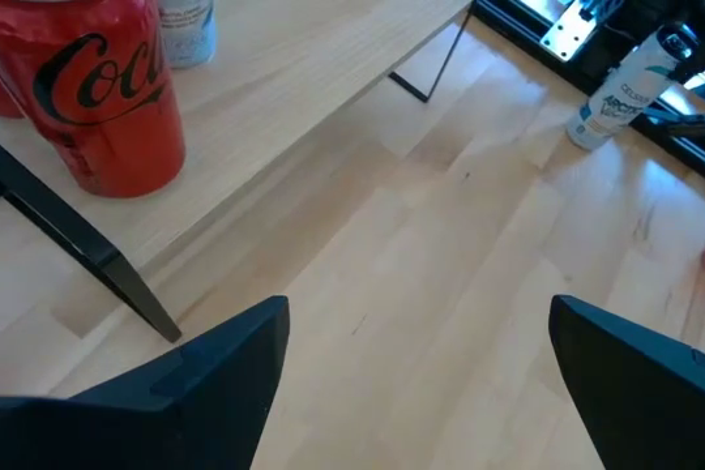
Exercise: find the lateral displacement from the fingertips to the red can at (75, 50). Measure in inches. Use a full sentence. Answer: The TCP must translate sideways to align with the red can at (75, 50), by 4.7 inches left.
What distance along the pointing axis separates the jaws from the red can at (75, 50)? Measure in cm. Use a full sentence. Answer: Along where the gripper points, the separation between its tips and the red can at (75, 50) is 7.0 centimetres.
